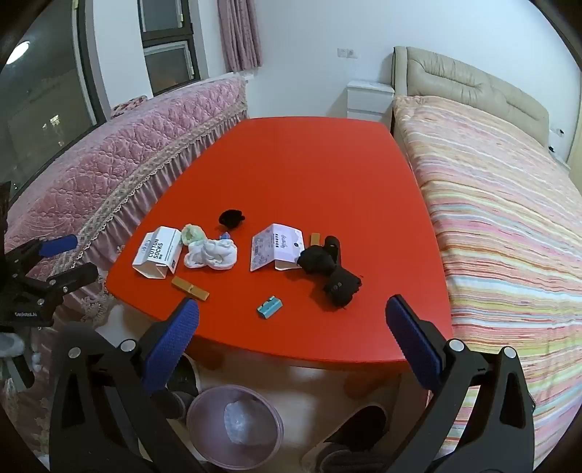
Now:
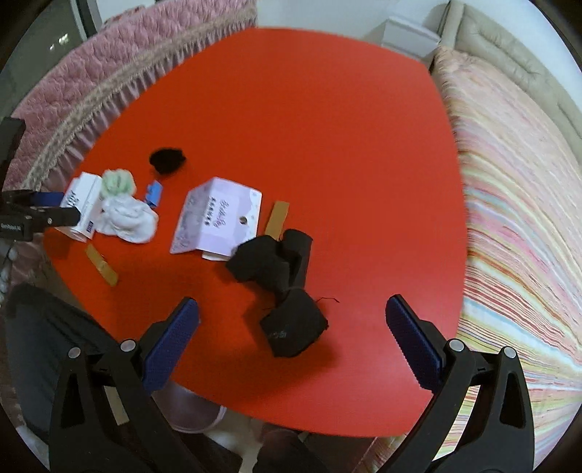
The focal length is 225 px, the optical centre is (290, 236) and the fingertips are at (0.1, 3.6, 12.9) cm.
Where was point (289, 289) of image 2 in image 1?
[335, 265]
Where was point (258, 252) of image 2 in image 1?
[314, 252]
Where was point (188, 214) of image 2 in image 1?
[258, 247]
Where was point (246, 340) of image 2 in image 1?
[313, 307]
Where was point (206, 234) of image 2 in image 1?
[278, 251]
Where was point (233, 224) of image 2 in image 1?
[291, 247]
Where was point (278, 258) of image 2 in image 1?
[325, 253]
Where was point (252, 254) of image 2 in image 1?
[310, 253]
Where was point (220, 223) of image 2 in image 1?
[284, 246]
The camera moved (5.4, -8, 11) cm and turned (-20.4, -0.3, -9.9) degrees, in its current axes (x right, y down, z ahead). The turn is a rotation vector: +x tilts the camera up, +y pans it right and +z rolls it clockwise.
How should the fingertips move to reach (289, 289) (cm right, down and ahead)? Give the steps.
Match in image 1: (335, 265)
Lens distortion: small
Without the rotation = (335, 265) rotated by (20.4, 0.3, 9.9) degrees = (338, 192)
Shift in y = 192 - 289 = -97 px
Pixels from centre = 192 - 236 = -44 px
Depth = (focal length * move down - pixels from centre * move ahead) / shift = (225 * (-8) - (-44) * 11) / (-97) = (-1800 - (-484)) / (-97) = -1316 / (-97) = 13.6 cm
Right of the camera = (x - centre x) * depth / focal length = (289 - 290) * 13.6 / 225 = -0.1 cm
Down from the camera = (y - centre y) * depth / focal length = (289 - 236) * 13.6 / 225 = 3.2 cm
From the fingertips = (right, down, depth) - fingertips = (-0.1, 3.2, 13.6) - (0.1, 3.6, 12.9) = (-0.2, -0.4, 0.7) cm
If I closed now, would that point be between the fingertips? maybe
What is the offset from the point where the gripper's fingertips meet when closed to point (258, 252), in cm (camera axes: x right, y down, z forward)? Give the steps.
Match in image 1: (314, 252)
Lens distortion: small
Without the rotation = (314, 252) rotated by (20.4, 0.3, 9.9) degrees = (320, 175)
Shift in y = 175 - 252 = -77 px
Pixels from centre = 175 - 236 = -61 px
Depth = (focal length * move down - pixels from centre * move ahead) / shift = (225 * (-8) - (-61) * 11) / (-77) = (-1800 - (-671)) / (-77) = -1129 / (-77) = 14.7 cm
Right of the camera = (x - centre x) * depth / focal length = (258 - 290) * 14.7 / 225 = -2.1 cm
Down from the camera = (y - centre y) * depth / focal length = (252 - 236) * 14.7 / 225 = 1.0 cm
From the fingertips = (right, down, depth) - fingertips = (-2.1, 1.0, 14.7) - (0.1, 3.6, 12.9) = (-2.2, -2.6, 1.8) cm
If I closed now, would that point be between the fingertips? no
